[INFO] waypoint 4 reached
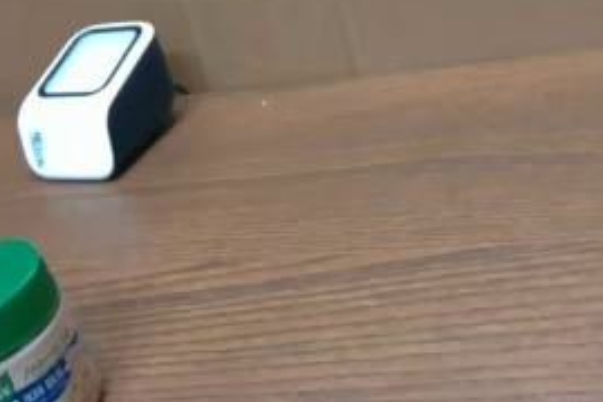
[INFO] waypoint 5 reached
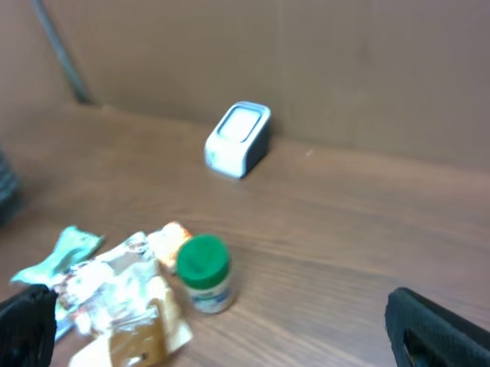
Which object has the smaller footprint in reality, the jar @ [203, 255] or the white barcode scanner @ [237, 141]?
the jar
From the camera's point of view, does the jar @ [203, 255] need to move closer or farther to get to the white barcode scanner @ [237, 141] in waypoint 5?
farther
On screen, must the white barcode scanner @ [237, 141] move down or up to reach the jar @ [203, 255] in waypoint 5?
down
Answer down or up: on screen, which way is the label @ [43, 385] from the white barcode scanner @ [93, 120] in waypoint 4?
down
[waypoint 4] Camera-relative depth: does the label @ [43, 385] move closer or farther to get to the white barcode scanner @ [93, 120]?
farther
